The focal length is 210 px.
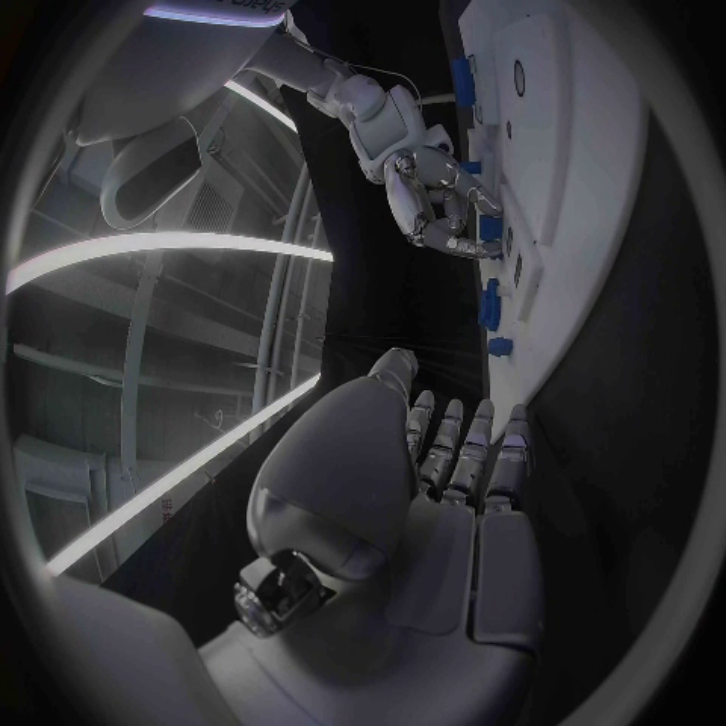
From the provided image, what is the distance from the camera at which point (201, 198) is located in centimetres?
173.5

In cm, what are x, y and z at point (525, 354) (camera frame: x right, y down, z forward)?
(11.1, -0.5, 12.1)

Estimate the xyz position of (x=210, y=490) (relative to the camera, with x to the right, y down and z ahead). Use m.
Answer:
(-0.682, 0.444, 0.689)

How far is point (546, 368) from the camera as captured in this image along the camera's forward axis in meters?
0.09

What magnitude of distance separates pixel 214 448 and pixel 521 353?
1.73 meters

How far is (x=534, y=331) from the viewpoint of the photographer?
4.15 inches

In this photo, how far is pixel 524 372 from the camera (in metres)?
0.12

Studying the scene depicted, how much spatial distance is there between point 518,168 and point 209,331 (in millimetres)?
2335

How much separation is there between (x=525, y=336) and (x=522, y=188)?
0.276 ft

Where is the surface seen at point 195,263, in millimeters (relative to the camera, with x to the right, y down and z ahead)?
(-1830, -856, 1669)

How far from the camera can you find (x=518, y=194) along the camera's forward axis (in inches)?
4.26

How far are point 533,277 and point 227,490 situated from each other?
3.408 feet

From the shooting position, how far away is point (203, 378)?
1887 mm

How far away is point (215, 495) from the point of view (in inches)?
26.75

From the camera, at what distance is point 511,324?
6.03 inches

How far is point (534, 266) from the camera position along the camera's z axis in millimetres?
90
